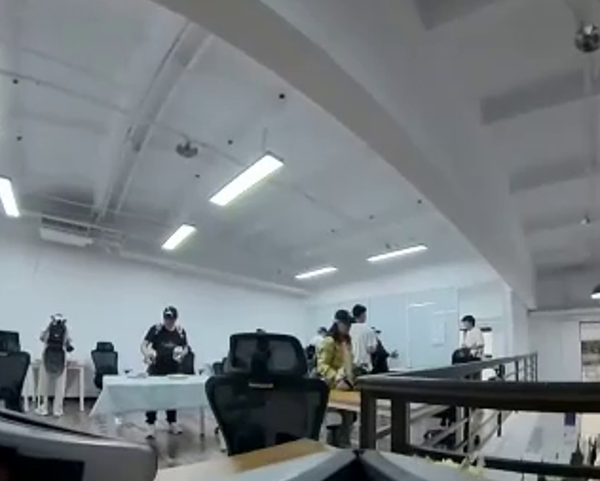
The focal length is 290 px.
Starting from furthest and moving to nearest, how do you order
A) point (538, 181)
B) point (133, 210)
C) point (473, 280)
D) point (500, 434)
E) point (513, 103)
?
1. point (133, 210)
2. point (473, 280)
3. point (538, 181)
4. point (513, 103)
5. point (500, 434)

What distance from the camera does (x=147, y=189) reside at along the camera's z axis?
487.4cm

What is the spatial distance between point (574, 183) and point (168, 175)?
618.9 cm

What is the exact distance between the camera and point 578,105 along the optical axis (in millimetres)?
2309

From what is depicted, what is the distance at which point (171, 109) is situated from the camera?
3338 millimetres

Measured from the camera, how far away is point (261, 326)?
648.1 centimetres

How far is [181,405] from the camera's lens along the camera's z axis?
263.3 cm

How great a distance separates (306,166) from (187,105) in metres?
1.80

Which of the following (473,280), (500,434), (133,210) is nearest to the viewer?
(500,434)

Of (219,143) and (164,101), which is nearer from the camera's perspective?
(164,101)

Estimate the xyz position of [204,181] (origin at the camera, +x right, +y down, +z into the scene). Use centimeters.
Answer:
(-152.8, -95.9, 475.6)

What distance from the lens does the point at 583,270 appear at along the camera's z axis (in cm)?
414.8

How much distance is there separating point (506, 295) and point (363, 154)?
357.6cm

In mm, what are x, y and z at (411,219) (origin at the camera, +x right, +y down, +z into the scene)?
(2153, -477, 5463)

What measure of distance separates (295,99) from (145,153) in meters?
2.23

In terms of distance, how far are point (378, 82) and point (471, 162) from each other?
161.3cm

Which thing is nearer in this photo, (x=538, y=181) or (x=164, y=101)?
(x=164, y=101)

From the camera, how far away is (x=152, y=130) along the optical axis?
11.471 feet

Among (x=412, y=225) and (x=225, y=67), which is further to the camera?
(x=412, y=225)

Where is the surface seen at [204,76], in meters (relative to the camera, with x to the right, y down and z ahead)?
(-1.013, -1.690, 2.943)

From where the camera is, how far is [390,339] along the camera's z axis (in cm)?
532.7

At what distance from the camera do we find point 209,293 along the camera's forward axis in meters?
6.31

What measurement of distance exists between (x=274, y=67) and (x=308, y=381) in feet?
4.17
